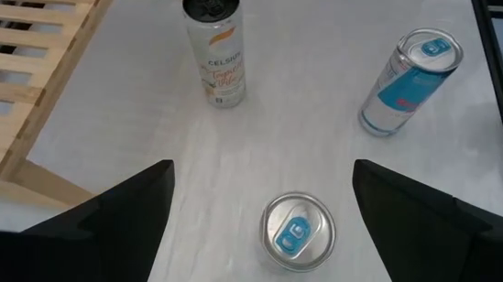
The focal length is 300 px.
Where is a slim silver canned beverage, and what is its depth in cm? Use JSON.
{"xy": [425, 60], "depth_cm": 25.8}
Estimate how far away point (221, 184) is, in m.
0.35
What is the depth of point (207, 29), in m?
0.27
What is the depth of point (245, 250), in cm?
31.8
